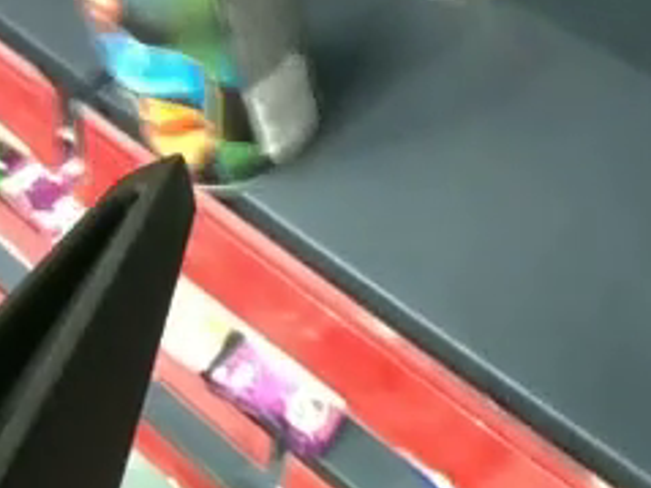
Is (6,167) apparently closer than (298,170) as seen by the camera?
No

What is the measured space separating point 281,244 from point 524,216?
8.5 cm

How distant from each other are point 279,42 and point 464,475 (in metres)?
0.149

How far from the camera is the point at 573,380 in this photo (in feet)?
0.889

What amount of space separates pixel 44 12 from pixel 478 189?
205 mm

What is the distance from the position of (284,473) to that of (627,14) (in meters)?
0.484

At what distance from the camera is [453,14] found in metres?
0.362

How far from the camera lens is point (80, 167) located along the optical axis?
1.240 feet

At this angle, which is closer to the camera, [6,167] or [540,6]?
[540,6]

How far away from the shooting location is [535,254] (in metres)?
0.297

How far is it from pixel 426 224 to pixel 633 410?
0.306ft

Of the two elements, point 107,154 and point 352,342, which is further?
point 107,154

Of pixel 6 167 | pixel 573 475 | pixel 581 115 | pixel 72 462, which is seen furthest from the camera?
pixel 6 167

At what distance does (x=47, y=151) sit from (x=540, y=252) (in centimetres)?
21.1

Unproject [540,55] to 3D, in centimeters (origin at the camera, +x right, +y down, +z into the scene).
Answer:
(8.4, -7.4, 34.4)

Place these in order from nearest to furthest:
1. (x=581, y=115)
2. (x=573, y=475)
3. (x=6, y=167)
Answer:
(x=573, y=475) < (x=581, y=115) < (x=6, y=167)

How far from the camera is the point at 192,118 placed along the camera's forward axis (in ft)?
0.969

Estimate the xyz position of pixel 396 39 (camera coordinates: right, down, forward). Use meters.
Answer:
(0.028, -0.082, 0.359)

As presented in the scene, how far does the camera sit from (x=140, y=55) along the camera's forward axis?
275 mm

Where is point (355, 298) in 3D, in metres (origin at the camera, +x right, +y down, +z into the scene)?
(0.010, 0.018, 0.303)

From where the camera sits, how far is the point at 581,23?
35.1 cm

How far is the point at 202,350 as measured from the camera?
2.489 feet

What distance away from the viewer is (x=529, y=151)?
1.050ft
